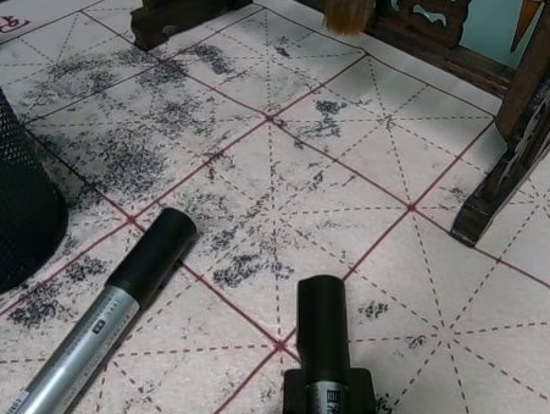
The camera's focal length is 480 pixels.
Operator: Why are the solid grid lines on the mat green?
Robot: The solid grid lines on the mat are not green; they are red.
Operator: Is pixel (x=64, y=43) at a shallower depth than the marker near (x=322, y=326)? Yes or no?
Robot: no
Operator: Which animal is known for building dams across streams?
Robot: The beaver is known for building dams across streams.
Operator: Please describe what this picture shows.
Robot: The picture shows black-capped, silver-bodied markers over a pale, ink-stained mat with a red grid, with a black mesh container at the left and a dark carved wooden stand at the back.
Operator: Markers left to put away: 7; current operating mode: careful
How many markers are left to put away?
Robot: There are 7 markers left to put away.
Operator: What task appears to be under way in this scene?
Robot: The markers appear to be being handled or tidied, possibly into the mesh container.
